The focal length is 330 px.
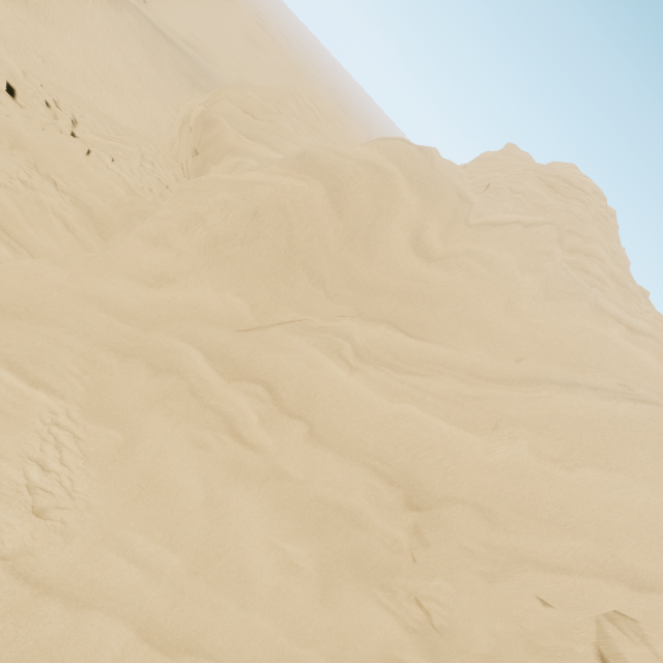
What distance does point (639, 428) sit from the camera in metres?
6.41

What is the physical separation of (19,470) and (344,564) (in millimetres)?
5895

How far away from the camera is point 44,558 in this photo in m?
4.99

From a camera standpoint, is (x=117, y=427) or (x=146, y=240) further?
(x=146, y=240)

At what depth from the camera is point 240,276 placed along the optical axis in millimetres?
7551

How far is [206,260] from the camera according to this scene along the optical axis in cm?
750

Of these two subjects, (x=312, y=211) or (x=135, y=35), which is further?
(x=135, y=35)

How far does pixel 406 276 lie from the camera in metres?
8.33

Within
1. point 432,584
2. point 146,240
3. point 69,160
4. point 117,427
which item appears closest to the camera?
point 117,427

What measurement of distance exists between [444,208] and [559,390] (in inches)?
189

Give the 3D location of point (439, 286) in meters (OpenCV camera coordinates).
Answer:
(2.71, -1.13, 8.30)

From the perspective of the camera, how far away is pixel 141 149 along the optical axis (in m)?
16.2

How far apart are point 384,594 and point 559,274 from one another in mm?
8333

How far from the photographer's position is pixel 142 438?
244 inches

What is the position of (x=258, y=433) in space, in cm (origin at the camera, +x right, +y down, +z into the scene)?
(-146, 205, 664)

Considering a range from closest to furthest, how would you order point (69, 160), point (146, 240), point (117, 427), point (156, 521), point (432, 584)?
1. point (156, 521)
2. point (117, 427)
3. point (432, 584)
4. point (146, 240)
5. point (69, 160)

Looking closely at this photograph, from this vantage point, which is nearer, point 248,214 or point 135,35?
point 248,214

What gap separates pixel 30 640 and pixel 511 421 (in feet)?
28.0

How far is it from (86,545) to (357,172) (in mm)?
8527

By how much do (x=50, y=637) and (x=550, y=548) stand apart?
852 cm

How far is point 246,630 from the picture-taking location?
580cm

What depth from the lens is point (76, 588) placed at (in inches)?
198

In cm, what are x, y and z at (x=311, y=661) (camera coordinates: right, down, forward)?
(-38, 623, 626)
